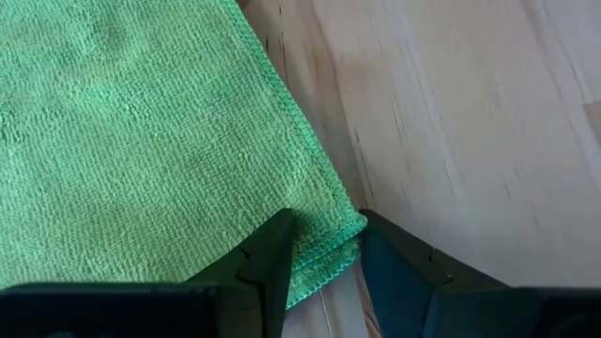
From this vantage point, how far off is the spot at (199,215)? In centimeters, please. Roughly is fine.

11 cm.

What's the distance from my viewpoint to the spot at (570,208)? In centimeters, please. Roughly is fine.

10 cm.

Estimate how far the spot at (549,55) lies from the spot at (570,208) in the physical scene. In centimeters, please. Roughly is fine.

5 cm.

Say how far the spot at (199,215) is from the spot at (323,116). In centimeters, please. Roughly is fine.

6 cm.

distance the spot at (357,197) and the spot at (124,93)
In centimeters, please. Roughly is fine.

10 cm.

